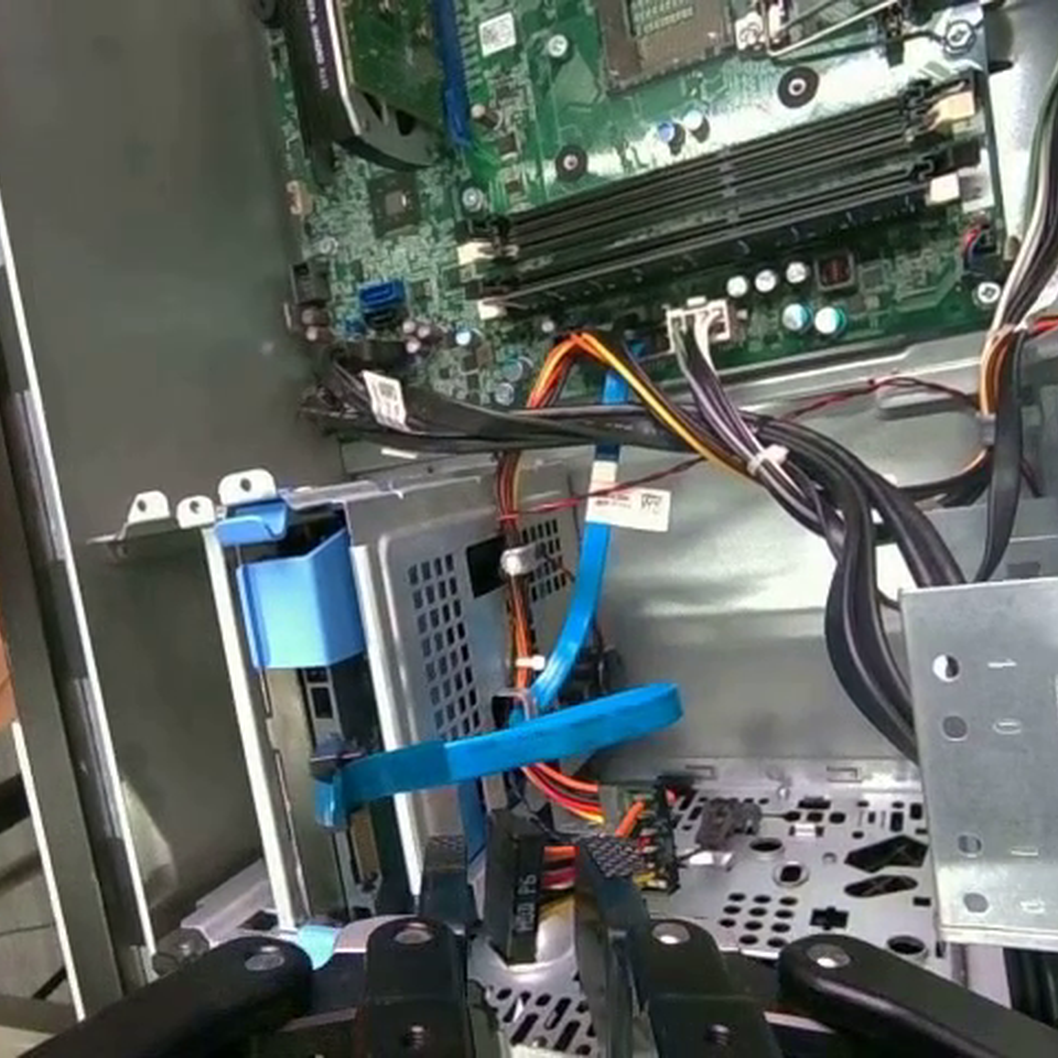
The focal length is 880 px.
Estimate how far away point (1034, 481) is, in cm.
20.3
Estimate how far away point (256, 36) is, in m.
0.351
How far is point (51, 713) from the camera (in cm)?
23.0
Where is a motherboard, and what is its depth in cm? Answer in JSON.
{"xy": [761, 175], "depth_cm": 27.0}
